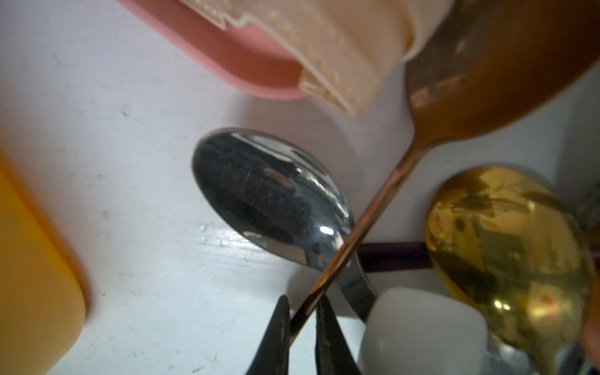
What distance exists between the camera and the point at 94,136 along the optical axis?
79 mm

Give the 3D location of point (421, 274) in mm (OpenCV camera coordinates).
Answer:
(46, 30, 78)

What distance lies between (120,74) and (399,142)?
94 millimetres

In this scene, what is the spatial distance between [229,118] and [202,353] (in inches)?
4.41

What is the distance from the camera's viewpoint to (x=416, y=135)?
0.210 ft

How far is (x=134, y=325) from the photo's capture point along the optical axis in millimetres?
110

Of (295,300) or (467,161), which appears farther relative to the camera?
(295,300)

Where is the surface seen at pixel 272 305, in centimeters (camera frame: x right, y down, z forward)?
(-1.2, 4.9, 9.2)

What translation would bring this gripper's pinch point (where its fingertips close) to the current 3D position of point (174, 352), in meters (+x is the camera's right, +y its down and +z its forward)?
(-0.067, 0.032, 0.017)

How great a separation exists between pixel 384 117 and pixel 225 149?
5.3 centimetres

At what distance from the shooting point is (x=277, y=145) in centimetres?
6.9

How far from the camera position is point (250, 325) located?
9.8 centimetres

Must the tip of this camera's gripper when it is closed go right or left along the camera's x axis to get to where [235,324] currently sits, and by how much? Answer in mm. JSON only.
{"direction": "left", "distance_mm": 30}

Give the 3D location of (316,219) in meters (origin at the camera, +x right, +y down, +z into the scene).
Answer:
(0.007, 0.011, 0.075)

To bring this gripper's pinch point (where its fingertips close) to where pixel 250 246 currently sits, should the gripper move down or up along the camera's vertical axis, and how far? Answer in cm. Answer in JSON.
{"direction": "up", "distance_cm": 2.8}

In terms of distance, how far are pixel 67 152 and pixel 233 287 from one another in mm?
83

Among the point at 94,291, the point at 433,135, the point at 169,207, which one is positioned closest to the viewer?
the point at 433,135

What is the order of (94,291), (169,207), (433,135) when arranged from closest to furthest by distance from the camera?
(433,135) → (169,207) → (94,291)

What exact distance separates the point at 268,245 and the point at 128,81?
7.2 cm

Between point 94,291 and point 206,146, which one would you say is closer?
point 206,146

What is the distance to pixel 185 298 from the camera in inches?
3.88

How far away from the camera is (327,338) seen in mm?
67

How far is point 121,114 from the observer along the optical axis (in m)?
0.07

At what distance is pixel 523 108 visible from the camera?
0.06m

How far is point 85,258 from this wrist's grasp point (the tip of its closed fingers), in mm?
104

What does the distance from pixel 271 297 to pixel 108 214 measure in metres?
0.08

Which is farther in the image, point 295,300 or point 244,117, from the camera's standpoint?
point 295,300
